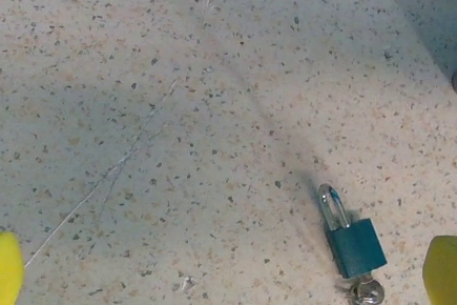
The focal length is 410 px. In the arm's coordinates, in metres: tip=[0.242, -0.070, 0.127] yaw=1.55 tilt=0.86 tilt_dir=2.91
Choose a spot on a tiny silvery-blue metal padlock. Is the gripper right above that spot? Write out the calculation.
Tiny silvery-blue metal padlock: pixel (353, 241)
Going straight down, the gripper lands at: (168, 257)
Gap right in the image ≈ 0.094 m
Gap up in the image ≈ 0.009 m
Image right, in the arm's axes = (cos(yaw), sin(yaw)) = (cos(1.55), sin(1.55)) = (0.021, 1.000)
Image up, in the arm's axes = (-sin(yaw), cos(yaw)) = (-1.000, 0.021)
Move = gap right · image right + gap up · image up = 0.094 · (0.021, 1.000) + 0.009 · (-1.000, 0.021) = (-0.007, 0.094) m
Goal = tip + move = (0.242, -0.070) + (-0.007, 0.094) = (0.235, 0.024) m
Distance to move = √((-0.007)² + 0.094²) = 0.094 m
Lined up (within 0.02 m)? 0.094 ≥ 0.02, so no
